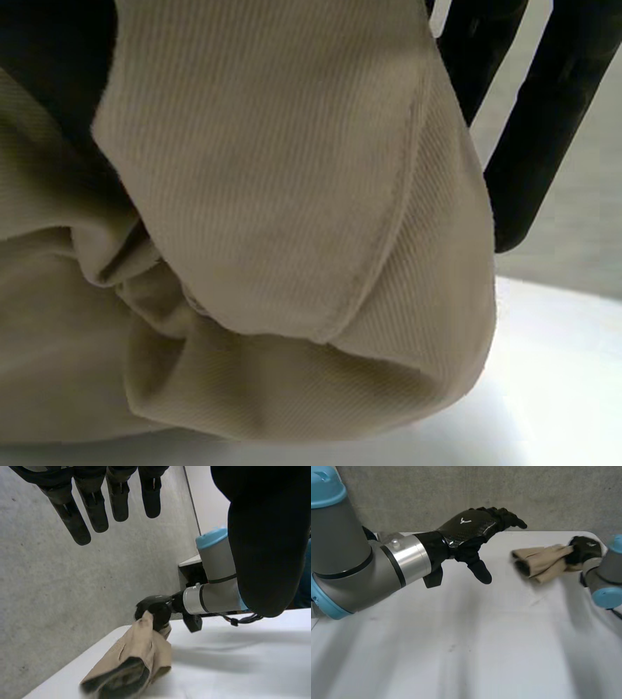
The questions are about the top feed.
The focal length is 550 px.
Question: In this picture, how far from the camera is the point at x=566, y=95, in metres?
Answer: The point at x=566, y=95 sits about 0.112 metres away.

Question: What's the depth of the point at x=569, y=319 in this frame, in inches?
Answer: I'd estimate 15.6 inches.

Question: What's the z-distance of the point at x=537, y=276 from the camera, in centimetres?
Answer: Its depth is about 49.7 centimetres.

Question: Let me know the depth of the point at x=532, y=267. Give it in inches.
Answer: Approximately 19.5 inches.

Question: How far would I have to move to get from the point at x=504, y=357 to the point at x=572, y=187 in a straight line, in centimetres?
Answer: They're about 24.8 centimetres apart.

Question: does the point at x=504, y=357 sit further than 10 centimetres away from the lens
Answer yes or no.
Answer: yes

